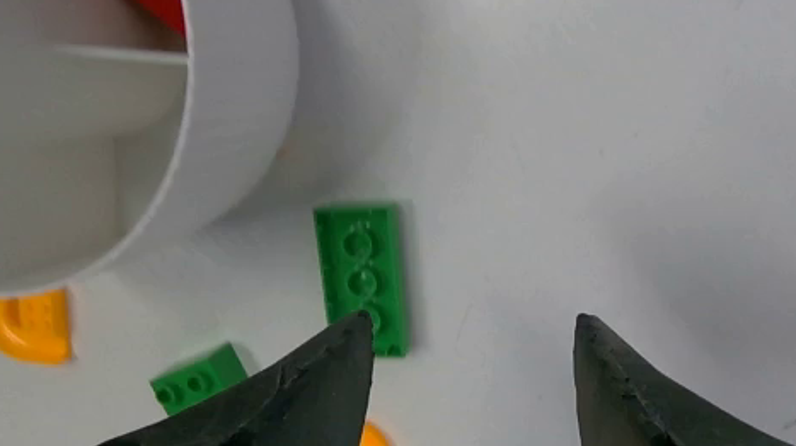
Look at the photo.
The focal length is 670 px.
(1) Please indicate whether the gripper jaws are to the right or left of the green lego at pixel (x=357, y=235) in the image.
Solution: right
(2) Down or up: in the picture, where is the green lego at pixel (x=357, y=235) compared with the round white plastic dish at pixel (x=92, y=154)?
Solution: down
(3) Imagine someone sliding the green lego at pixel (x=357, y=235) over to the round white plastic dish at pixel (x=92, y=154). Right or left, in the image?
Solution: left
